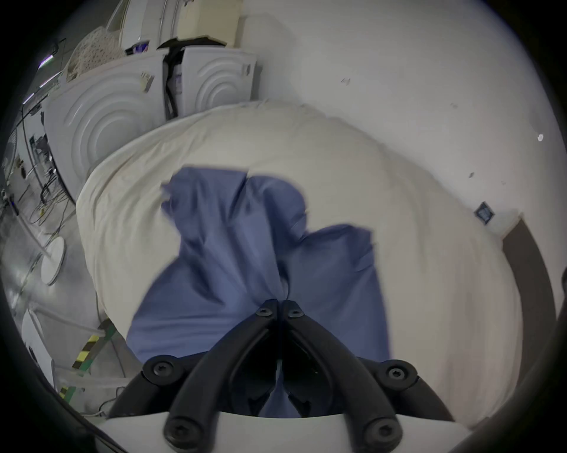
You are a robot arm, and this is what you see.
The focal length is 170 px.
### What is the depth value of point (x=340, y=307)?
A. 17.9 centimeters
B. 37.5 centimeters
A. 17.9 centimeters

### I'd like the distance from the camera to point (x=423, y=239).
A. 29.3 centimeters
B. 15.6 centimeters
A. 29.3 centimeters

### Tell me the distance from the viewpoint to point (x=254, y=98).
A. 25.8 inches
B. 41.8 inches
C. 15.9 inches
B. 41.8 inches

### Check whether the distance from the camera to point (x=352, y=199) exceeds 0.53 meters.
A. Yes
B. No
B. No

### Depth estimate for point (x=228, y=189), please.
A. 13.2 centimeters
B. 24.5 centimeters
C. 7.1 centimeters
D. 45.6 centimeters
B. 24.5 centimeters

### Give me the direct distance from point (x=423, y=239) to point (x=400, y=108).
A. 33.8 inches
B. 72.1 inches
A. 33.8 inches

